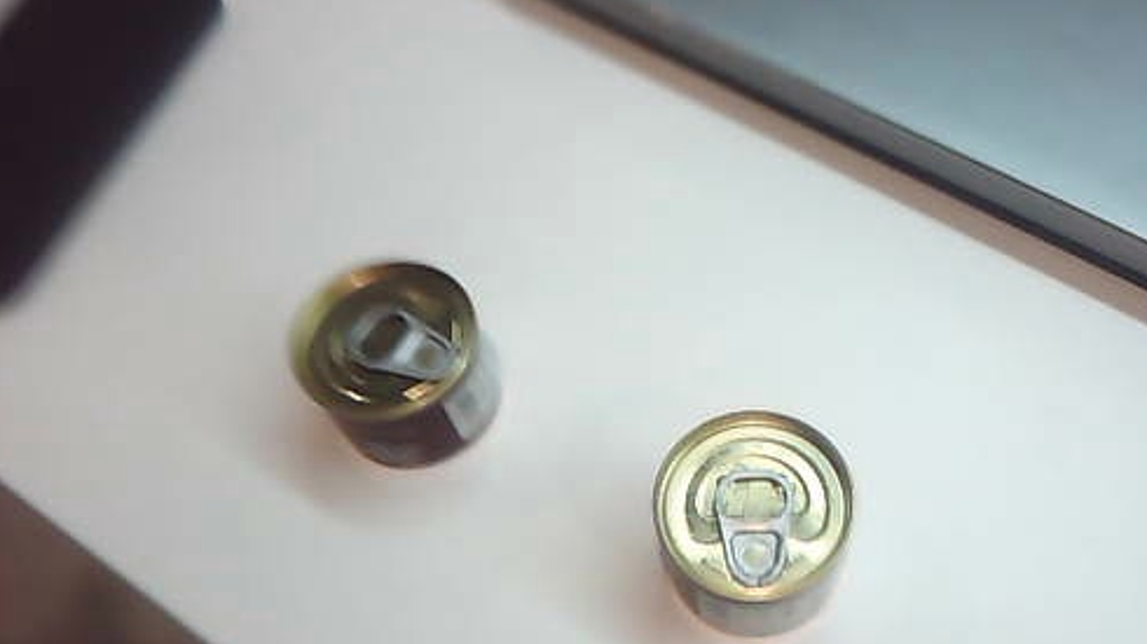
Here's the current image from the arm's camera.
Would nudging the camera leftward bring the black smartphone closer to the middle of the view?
Yes
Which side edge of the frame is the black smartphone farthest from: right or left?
Right
